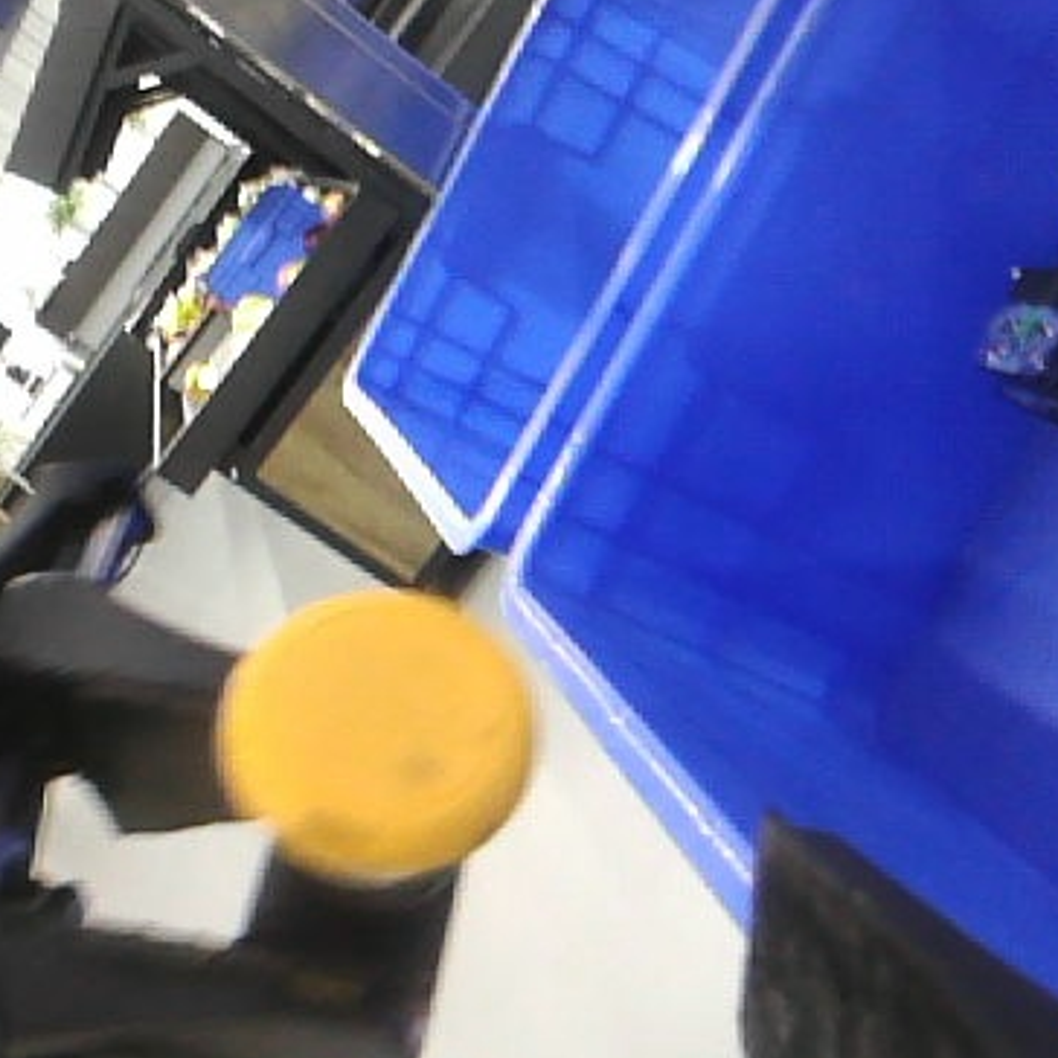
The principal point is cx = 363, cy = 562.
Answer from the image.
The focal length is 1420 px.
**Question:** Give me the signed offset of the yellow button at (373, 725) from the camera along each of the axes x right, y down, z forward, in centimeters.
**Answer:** 0.1, 2.0, 17.3

